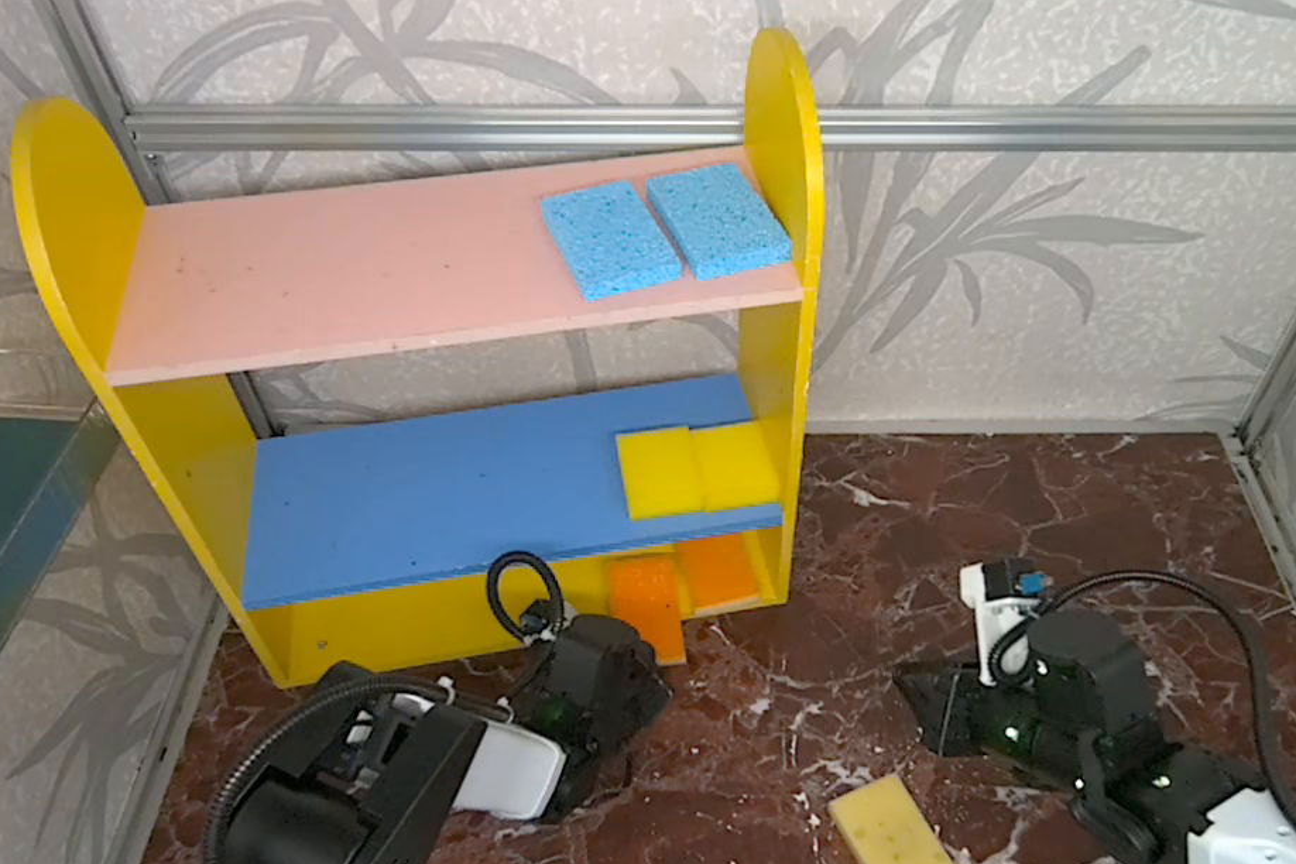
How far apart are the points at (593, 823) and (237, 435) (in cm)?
51.6
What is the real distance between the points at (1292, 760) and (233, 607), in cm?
97.5
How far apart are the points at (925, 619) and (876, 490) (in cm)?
18.0
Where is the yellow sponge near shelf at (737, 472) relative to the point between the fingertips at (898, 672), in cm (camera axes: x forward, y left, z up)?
12.8, 12.8, 16.9
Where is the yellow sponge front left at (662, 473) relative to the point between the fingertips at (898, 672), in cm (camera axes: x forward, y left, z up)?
12.4, 19.8, 16.7
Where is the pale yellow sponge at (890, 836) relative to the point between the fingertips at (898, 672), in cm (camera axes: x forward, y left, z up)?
5.4, -0.2, -15.0
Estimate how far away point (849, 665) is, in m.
1.04
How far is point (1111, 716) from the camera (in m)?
0.64
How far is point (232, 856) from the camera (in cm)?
51.3
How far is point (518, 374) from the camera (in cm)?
122.4
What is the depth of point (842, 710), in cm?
100.2
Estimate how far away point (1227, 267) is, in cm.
112.0
